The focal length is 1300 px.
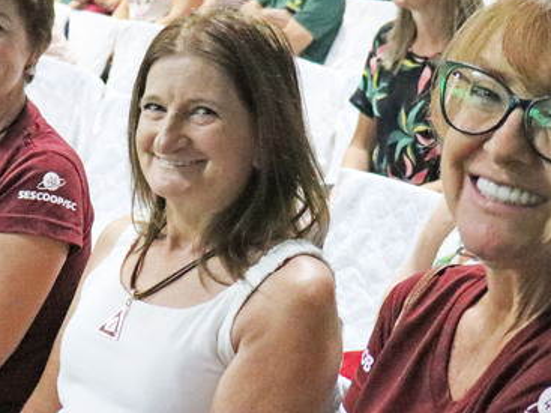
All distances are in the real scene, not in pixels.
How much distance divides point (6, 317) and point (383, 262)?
87 cm

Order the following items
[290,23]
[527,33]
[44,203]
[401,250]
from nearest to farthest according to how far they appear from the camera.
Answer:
[527,33] < [44,203] < [401,250] < [290,23]

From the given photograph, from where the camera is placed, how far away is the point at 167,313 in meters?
1.62

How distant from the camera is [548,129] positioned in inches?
46.4

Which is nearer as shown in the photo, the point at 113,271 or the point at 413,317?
the point at 413,317

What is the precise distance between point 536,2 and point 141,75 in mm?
685

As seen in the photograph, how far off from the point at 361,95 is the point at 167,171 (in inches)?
71.0

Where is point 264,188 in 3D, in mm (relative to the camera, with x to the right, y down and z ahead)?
(-14, -23, 1681)

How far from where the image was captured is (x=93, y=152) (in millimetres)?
3199

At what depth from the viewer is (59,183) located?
2.00m

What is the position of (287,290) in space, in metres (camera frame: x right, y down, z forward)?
(0.01, 0.10, 1.56)

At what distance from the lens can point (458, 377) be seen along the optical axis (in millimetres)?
1241

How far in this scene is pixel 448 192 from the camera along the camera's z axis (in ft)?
4.21

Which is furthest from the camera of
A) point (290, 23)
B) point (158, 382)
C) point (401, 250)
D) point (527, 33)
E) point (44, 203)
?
point (290, 23)

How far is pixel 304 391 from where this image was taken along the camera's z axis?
1533 mm

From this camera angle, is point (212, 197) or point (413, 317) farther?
point (212, 197)

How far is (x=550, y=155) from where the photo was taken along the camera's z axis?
118 centimetres

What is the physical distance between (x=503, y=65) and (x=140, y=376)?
24.9 inches

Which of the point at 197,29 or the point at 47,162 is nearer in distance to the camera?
the point at 197,29

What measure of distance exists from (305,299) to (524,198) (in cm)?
42

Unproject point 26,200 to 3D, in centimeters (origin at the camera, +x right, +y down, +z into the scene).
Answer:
(-38, -1, 196)

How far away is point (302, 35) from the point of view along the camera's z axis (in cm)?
544

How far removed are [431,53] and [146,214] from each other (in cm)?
161
